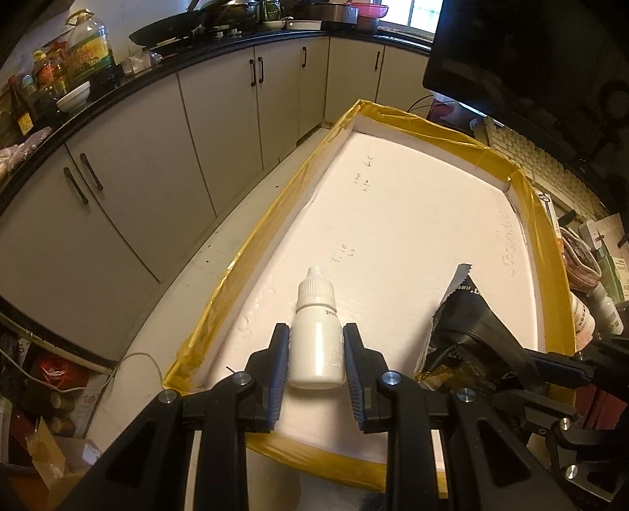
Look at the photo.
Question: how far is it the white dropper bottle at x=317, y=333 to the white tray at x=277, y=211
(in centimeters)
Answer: 7.3 centimeters

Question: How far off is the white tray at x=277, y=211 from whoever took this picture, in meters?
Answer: 0.142 meters

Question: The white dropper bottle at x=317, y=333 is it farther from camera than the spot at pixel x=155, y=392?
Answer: no

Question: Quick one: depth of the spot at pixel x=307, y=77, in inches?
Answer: 45.4 inches

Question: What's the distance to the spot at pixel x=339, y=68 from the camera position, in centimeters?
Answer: 125.9 centimeters

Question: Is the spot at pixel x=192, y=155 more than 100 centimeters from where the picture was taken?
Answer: no

